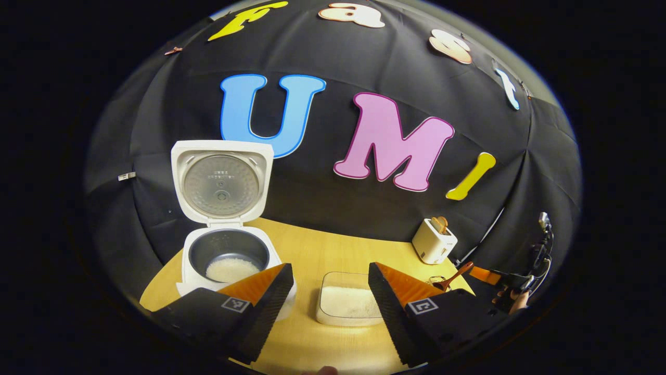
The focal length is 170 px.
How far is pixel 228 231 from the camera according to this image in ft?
1.250

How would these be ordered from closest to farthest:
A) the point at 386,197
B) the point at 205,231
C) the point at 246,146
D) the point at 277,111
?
the point at 246,146, the point at 205,231, the point at 277,111, the point at 386,197

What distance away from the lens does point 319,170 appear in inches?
20.32

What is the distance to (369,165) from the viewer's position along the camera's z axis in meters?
0.504

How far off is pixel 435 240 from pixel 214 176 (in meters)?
0.776

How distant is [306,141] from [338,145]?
95 mm

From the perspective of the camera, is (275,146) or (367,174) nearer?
(275,146)

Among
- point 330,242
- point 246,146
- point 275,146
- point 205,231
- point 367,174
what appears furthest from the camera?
point 330,242

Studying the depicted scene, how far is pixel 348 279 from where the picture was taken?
39.9cm

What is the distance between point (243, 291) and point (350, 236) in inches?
26.97

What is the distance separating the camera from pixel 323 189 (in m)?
0.563

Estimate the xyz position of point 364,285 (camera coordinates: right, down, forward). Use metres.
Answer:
(0.096, 0.316, 0.423)

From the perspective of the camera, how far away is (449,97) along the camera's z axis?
1.141 ft

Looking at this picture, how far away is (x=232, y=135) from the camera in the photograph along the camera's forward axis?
0.434 metres

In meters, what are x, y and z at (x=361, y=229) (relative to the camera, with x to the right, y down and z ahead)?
(0.122, 0.181, 0.683)

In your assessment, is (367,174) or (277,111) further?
(367,174)

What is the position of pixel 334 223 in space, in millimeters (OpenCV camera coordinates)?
(7, 144, 665)

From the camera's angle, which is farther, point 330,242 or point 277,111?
point 330,242

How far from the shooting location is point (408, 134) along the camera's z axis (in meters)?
0.435

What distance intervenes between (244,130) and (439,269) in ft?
3.178

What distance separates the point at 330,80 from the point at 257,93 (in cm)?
21.3

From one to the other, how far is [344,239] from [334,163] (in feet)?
1.308

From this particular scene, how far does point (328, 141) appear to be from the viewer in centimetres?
46.1
